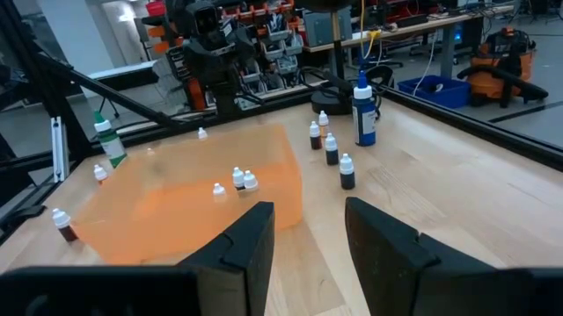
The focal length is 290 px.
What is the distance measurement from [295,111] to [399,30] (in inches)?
76.41

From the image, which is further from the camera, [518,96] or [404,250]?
[518,96]

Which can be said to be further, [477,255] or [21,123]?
[21,123]

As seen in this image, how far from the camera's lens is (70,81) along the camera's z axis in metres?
0.641

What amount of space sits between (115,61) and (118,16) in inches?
22.50

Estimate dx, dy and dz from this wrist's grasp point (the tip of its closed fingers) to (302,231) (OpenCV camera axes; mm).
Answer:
(11, 61, 211)

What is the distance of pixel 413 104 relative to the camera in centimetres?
57.1

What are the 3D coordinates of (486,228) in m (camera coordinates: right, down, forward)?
(0.197, 0.067, 0.274)

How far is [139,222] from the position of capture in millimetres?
286

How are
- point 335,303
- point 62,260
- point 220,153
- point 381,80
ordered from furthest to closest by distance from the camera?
point 381,80, point 220,153, point 62,260, point 335,303

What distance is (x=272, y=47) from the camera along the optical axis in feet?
7.069

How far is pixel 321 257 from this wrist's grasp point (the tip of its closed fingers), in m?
0.191

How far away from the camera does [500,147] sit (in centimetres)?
39.5

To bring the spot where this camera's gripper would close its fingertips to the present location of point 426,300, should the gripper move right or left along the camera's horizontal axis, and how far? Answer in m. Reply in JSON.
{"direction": "right", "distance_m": 0.019}

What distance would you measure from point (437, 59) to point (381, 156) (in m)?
3.772

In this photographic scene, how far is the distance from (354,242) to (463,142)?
1.359 ft

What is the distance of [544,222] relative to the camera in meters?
0.267

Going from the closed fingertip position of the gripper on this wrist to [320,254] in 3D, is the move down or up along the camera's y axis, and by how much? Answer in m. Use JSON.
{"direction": "down", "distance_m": 0.076}

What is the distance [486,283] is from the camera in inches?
1.69

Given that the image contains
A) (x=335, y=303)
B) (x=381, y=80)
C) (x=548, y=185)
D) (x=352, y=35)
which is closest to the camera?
(x=335, y=303)

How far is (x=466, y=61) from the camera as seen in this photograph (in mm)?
3322

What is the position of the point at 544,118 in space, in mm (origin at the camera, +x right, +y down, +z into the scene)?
(1933, -305, 2084)

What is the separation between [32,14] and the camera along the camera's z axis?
3411 millimetres

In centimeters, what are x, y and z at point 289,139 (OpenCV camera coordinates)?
(1.3, -4.1, 55.8)

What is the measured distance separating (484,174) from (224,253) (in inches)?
15.28

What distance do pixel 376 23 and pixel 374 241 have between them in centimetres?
287.5
